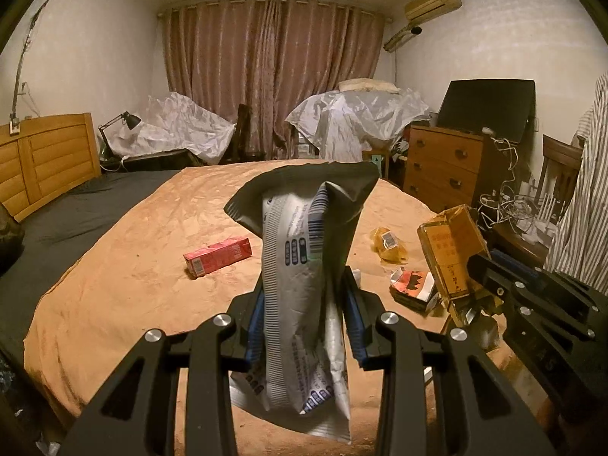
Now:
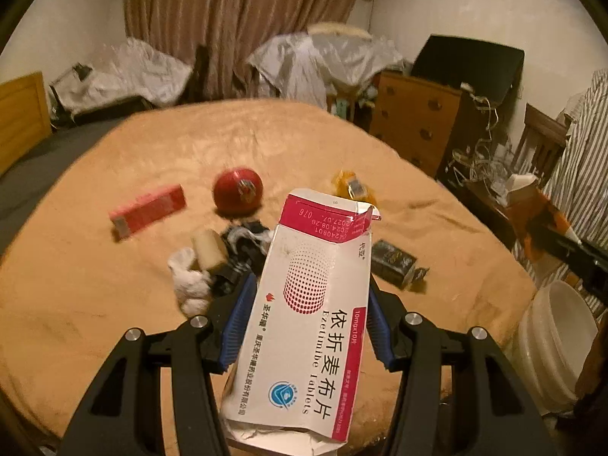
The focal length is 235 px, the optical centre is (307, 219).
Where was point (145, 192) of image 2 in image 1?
[212, 241]
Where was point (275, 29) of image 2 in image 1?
[309, 87]
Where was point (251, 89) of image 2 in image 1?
[291, 147]
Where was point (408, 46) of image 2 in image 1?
[432, 95]
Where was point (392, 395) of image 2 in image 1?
hidden
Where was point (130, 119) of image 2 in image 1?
[183, 173]
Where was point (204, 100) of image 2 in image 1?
[248, 157]
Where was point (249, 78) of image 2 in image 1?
[288, 136]
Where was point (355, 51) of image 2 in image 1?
[385, 106]
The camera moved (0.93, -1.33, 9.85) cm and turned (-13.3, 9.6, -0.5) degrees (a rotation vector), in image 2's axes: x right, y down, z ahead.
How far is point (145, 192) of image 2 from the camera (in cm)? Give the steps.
Same point in image 1: (212, 241)
Lens distortion: too large to triangulate
Depth by eye ≈ 37.9 cm
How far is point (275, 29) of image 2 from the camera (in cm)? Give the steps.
Same point in image 1: (309, 87)
Lens distortion: too large to triangulate
Depth by eye ≈ 187.0 cm
